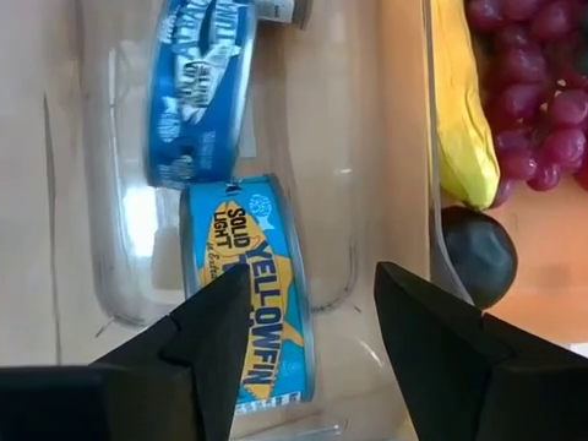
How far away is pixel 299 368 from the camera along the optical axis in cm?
11.2

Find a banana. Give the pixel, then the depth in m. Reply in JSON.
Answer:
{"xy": [462, 110], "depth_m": 0.196}

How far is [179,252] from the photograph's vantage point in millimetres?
219

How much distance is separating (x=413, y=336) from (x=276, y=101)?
170 mm

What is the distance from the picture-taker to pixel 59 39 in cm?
20.6

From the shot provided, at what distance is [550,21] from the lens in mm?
194

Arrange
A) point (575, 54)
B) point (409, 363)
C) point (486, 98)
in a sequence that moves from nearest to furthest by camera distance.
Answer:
point (409, 363) < point (575, 54) < point (486, 98)

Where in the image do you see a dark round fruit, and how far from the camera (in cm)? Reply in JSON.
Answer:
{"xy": [478, 250], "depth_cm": 19.1}

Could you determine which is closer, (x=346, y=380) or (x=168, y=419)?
(x=168, y=419)

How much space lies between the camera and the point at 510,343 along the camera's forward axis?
0.064 metres

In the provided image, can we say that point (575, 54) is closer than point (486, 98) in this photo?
Yes

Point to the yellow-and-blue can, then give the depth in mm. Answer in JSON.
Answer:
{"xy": [259, 294], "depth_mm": 109}

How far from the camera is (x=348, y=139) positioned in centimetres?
22.8

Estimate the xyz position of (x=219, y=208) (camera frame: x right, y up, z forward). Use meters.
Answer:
(-0.022, 0.003, 0.118)

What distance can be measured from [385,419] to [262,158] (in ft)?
0.549

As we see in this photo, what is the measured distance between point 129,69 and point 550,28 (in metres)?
0.215

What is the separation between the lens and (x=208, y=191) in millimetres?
124

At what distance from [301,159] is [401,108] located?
0.195 ft

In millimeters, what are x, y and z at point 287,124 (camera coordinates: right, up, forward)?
(-4, 54, 224)

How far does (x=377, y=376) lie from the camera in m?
0.236
